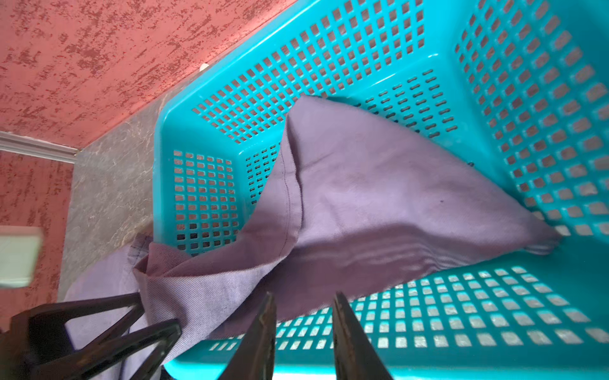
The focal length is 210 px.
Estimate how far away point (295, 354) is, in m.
0.159
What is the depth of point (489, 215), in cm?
17.5
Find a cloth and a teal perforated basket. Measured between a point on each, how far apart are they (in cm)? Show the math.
Cloth: pixel (375, 211), depth ≈ 22.4 cm
Teal perforated basket: pixel (487, 74), depth ≈ 18.7 cm
Gap across the image ≈ 14.4 cm
Depth gap = 22.4 − 18.7 = 3.7 cm
Straight-line distance = √(gap across the image² + depth gap²) = √(14.4² + 3.7²) = 14.9 cm
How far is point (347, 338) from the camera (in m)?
0.069
